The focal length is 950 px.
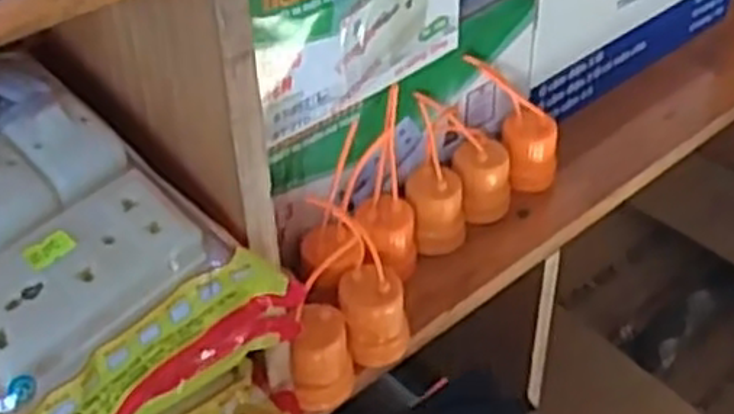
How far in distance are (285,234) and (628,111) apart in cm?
33.3

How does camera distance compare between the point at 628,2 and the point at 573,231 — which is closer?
the point at 573,231

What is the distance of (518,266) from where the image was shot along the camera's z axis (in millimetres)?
631

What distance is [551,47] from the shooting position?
2.236 ft

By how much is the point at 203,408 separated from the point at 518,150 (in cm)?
30.7

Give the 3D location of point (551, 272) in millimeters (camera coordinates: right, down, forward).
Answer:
(130, 45, 672)

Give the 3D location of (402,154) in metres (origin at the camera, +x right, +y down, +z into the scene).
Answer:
(0.023, -0.034, 0.616)

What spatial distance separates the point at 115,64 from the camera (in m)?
0.473

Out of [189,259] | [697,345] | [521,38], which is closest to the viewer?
[189,259]

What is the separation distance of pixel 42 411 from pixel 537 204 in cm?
39.4

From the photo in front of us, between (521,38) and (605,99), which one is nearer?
(521,38)

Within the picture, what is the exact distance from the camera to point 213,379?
1.560 feet

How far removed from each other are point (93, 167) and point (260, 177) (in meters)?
0.082

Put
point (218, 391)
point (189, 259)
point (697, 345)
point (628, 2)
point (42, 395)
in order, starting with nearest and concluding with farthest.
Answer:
point (42, 395) < point (189, 259) < point (218, 391) < point (628, 2) < point (697, 345)

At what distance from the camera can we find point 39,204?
43.0 centimetres

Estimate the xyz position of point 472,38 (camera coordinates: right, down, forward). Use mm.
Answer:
(68, -109, 606)

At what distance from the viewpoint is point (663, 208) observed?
1.032m

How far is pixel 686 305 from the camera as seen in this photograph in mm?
1061

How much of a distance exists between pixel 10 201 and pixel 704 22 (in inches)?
24.97

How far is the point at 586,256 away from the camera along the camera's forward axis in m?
1.058

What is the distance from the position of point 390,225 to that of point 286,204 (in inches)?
2.78

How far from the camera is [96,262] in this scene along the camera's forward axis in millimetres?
405
